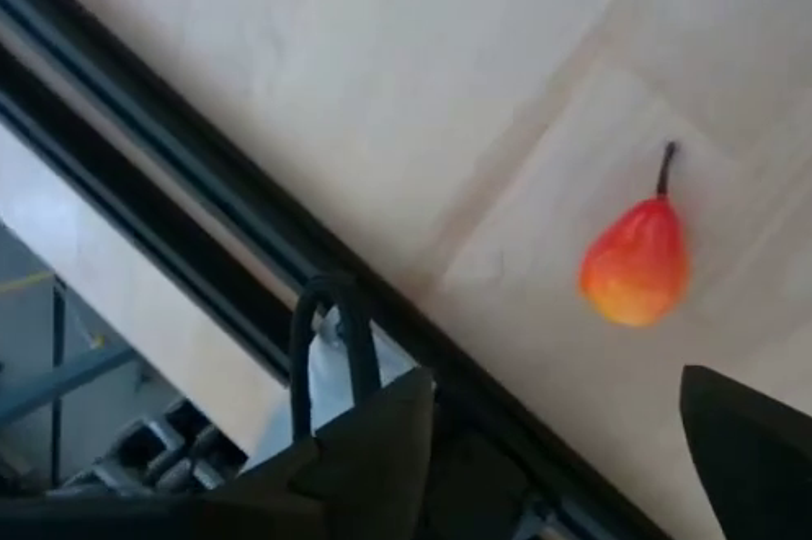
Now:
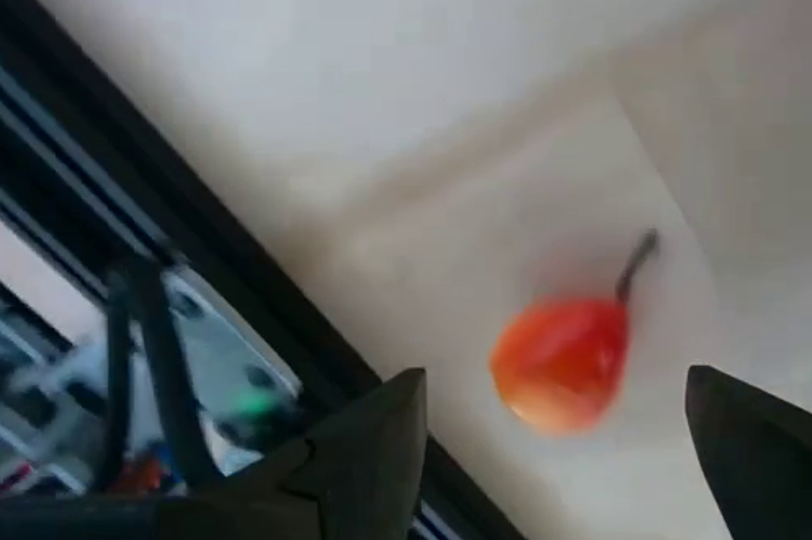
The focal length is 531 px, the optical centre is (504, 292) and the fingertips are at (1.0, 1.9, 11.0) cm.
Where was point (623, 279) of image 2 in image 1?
[660, 180]
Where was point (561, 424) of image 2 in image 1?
[647, 307]
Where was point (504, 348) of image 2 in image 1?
[585, 264]
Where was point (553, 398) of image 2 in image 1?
[634, 287]
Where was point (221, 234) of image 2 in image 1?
[360, 277]
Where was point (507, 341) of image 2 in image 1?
[584, 262]
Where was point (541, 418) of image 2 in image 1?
[628, 305]
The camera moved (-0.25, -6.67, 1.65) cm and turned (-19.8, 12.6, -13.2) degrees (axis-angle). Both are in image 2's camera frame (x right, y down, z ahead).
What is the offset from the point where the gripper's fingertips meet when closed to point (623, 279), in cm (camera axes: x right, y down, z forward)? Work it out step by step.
Same point in image 1: (660, 180)
Lens distortion: small
Corrected for the turn = (660, 180) rotated by (19.8, -12.6, 13.2) degrees = (596, 7)
Shift in y = 7 - 279 = -272 px
Pixels from centre = 7 - 292 = -285 px
Depth = (focal length * move down - pixels from centre * move ahead) / shift = (531 * (-6.67) - (-285) * 1.65) / (-272) = (-3541.77 - (-470.25)) / (-272) = -3071.52 / (-272) = 11.3 cm
Right of the camera = (x - centre x) * depth / focal length = (623 - 504) * 11.3 / 531 = 2.5 cm
Down from the camera = (y - centre y) * depth / focal length = (279 - 292) * 11.3 / 531 = -0.3 cm
From the fingertips = (right, down, depth) - fingertips = (2.5, -0.3, 11.3) - (1.0, 1.9, 11.0) = (1.5, -2.2, 0.3) cm
Would the fingertips close on that exact spot? no
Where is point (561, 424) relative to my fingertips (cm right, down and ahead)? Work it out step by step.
Same point in image 1: (647, 307)
Lens distortion: small
Corrected for the turn = (647, 307) rotated by (19.8, -12.6, 13.2) degrees = (544, 141)
Shift in y = 141 - 424 = -283 px
Pixels from centre = 141 - 292 = -151 px
Depth = (focal length * move down - pixels from centre * move ahead) / shift = (531 * (-6.67) - (-151) * 1.65) / (-283) = (-3541.77 - (-249.15)) / (-283) = -3292.62 / (-283) = 11.6 cm
Right of the camera = (x - centre x) * depth / focal length = (561 - 504) * 11.6 / 531 = 1.2 cm
Down from the camera = (y - centre y) * depth / focal length = (424 - 292) * 11.6 / 531 = 2.9 cm
From the fingertips = (right, down, depth) - fingertips = (1.2, 2.9, 11.6) - (1.0, 1.9, 11.0) = (0.2, 1.0, 0.6) cm
Would the fingertips close on that exact spot? maybe
